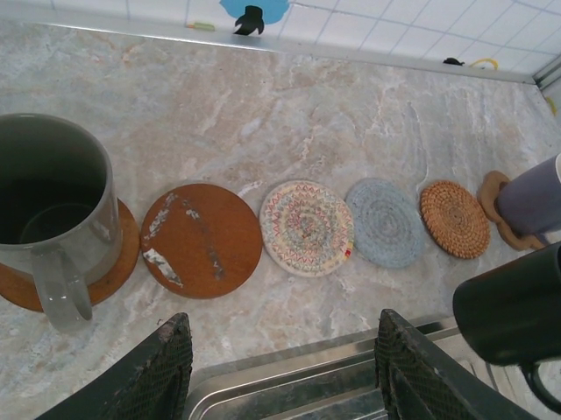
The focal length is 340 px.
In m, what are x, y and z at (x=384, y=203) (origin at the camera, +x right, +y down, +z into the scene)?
(0.124, -0.010, 0.407)

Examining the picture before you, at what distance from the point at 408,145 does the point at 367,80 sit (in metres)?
0.116

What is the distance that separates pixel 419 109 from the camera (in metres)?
0.508

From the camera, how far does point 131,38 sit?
0.390 metres

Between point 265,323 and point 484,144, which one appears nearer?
point 265,323

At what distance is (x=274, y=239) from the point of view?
340mm

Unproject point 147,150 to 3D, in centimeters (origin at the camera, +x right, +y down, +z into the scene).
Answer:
(-13.1, -6.1, 34.1)

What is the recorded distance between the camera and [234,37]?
46.6cm

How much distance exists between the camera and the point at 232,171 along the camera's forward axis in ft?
1.193

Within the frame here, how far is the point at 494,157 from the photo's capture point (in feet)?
1.717

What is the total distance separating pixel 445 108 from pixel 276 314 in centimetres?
42.4

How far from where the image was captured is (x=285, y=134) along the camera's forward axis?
0.407 meters

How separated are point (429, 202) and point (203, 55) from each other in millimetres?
334

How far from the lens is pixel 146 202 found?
32.1 cm

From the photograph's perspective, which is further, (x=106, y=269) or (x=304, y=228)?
(x=304, y=228)

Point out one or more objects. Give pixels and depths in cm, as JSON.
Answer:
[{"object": "grey mug", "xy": [53, 206], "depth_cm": 27.2}, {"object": "wooden coaster", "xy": [118, 262], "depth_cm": 28.1}, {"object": "woven coaster", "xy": [454, 219], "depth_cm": 43.5}]

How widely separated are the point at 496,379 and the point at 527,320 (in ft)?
0.502

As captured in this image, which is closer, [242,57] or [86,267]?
[86,267]
